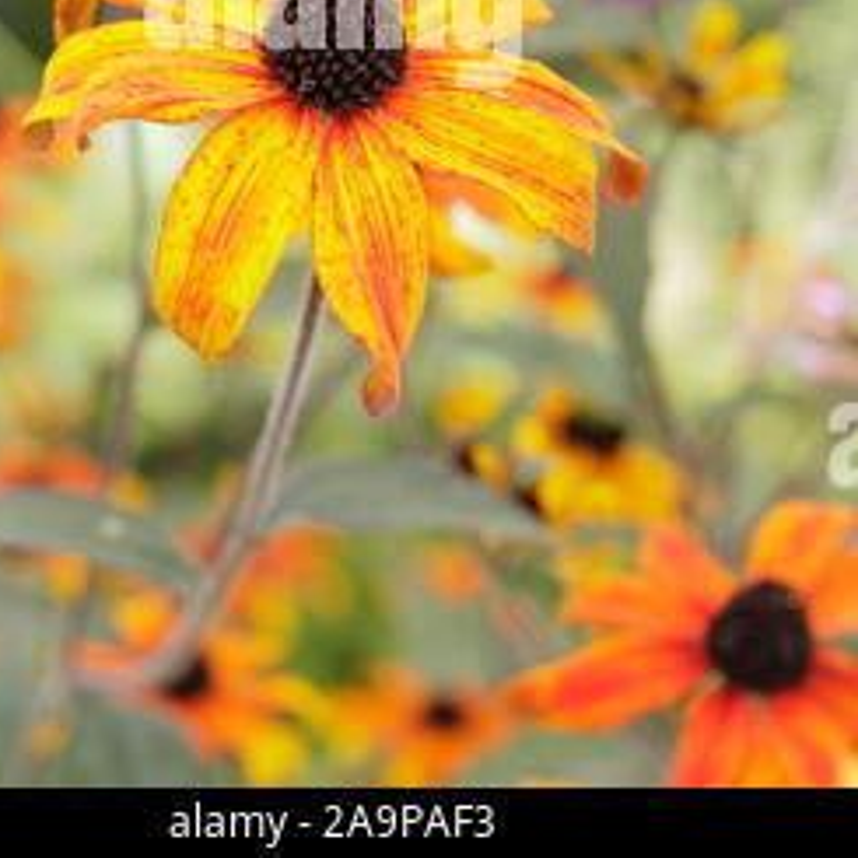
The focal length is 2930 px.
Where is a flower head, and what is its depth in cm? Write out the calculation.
Pixel: (323, 113)
Edge pixels: (50, 64), (632, 190)
Apparent size = sqrt((632 - 50)^2 + (190 - 64)^2) = 595 px
Real size ≈ 5.3 cm
Depth = focal length * real size / apparent size = 2930 * 5.3 / 595 = 26.1 cm
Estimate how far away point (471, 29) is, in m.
0.27
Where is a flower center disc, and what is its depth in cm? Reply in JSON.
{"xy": [337, 36], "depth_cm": 26.6}
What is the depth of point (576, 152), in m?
0.26
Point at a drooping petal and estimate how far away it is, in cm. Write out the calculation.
Pixel: (372, 246)
Edge pixels: (358, 117), (386, 411)
Apparent size = sqrt((386 - 358)^2 + (411 - 117)^2) = 295 px
Real size ≈ 2.5 cm
Depth = focal length * real size / apparent size = 2930 * 2.5 / 295 = 24.8 cm
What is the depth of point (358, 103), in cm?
26.4
